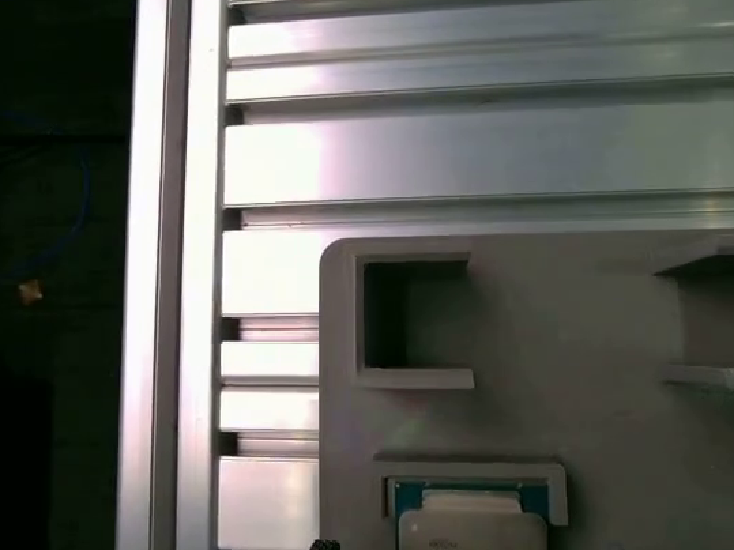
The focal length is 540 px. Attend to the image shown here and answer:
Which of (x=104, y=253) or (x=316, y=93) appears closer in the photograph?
(x=316, y=93)

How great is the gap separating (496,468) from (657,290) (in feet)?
0.258

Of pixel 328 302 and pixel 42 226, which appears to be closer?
pixel 328 302

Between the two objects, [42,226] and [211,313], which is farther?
[42,226]

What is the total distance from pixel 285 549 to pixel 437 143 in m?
0.146

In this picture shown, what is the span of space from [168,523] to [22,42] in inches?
51.62

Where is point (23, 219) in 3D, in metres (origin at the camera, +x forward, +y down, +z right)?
(1.110, -0.115, -0.715)

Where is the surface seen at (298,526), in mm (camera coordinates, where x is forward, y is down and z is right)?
(178, 84, -23)

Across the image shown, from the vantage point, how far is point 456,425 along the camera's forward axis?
0.576ft

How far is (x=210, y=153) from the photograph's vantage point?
188 millimetres

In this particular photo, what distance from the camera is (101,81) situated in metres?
1.138

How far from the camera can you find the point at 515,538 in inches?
6.30

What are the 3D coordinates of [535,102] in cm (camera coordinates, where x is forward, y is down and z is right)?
(18.7, -5.9, 5.8)

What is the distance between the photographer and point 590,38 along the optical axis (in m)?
0.187

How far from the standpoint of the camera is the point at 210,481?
180 mm

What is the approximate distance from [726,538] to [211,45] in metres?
0.242

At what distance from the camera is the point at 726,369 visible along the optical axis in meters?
0.159

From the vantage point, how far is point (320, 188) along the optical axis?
187 millimetres

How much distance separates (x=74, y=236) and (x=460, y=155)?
3.650 feet

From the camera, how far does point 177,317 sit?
0.611 feet

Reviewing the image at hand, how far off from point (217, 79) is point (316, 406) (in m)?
0.119
